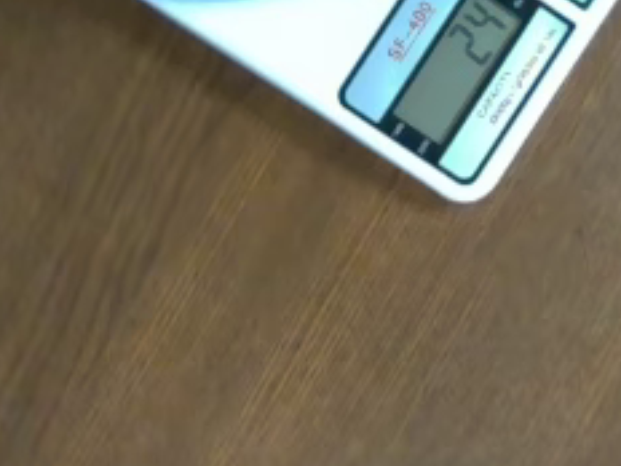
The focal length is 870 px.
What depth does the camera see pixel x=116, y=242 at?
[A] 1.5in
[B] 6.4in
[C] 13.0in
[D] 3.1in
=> [C] 13.0in
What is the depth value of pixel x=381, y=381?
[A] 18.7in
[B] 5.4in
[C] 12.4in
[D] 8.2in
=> [C] 12.4in
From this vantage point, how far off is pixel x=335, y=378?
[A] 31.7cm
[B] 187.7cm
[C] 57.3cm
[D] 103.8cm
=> [A] 31.7cm
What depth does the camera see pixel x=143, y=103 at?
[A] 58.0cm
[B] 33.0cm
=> [B] 33.0cm
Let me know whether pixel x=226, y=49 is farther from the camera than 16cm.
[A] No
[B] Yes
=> [B] Yes
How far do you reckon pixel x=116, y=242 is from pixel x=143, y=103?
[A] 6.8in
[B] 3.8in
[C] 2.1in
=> [C] 2.1in
